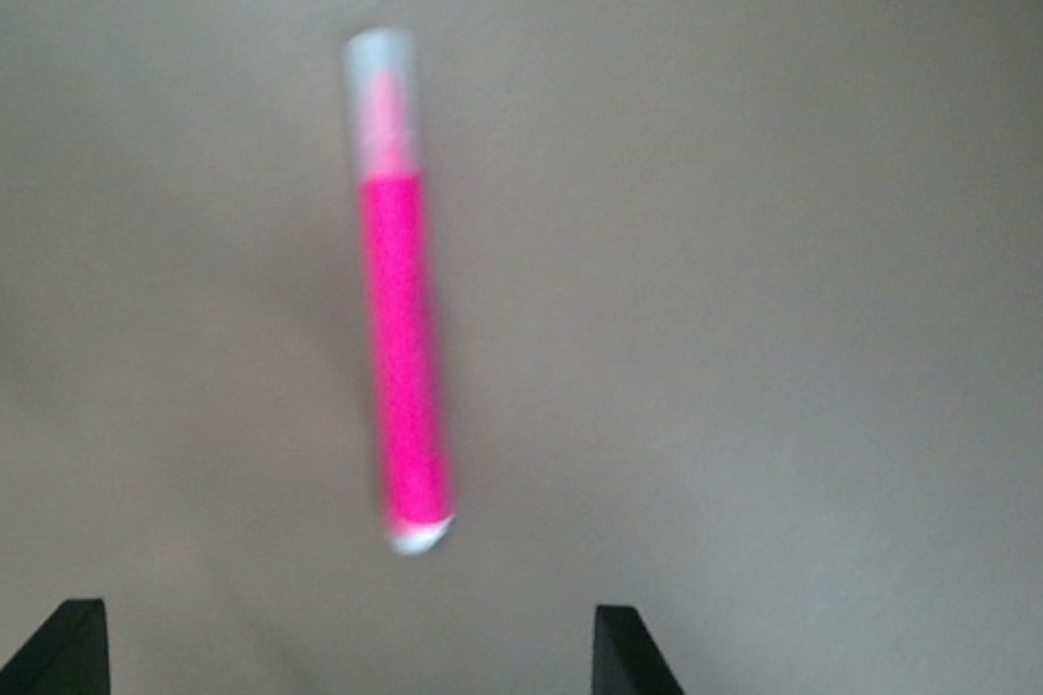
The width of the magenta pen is 1.6 cm.
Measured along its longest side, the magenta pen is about 13.4 cm.
